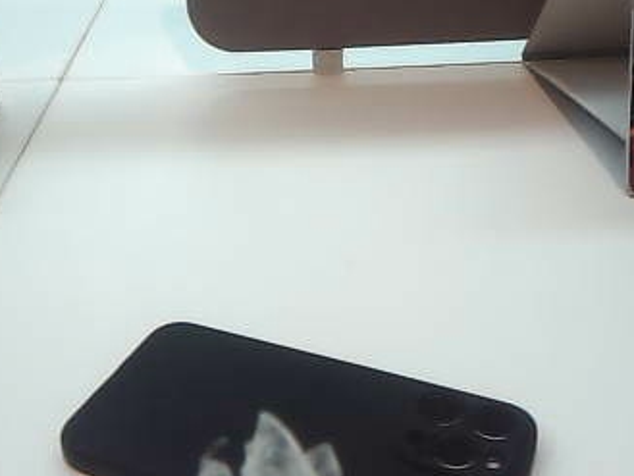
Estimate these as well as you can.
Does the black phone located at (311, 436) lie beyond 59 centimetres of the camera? No
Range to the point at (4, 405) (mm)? 354 millimetres
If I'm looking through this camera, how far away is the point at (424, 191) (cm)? 49.2 centimetres
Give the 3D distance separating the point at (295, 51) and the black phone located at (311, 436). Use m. 0.433 metres
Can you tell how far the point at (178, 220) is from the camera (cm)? 47.2 centimetres
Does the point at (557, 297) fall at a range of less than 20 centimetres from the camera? No
